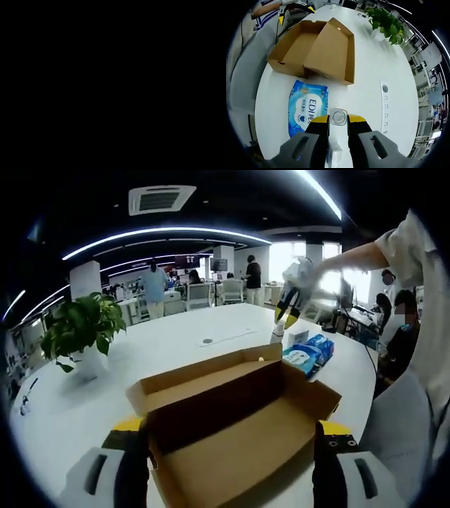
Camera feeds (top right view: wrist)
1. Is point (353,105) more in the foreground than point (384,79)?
Yes.
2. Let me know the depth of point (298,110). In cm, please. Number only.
16.7
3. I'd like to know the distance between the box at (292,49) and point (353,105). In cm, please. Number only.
36.8
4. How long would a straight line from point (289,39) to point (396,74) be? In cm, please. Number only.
64.7
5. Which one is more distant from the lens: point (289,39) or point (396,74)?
point (396,74)
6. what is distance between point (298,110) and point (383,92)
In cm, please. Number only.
34.6
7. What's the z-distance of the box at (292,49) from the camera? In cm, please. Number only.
27.9
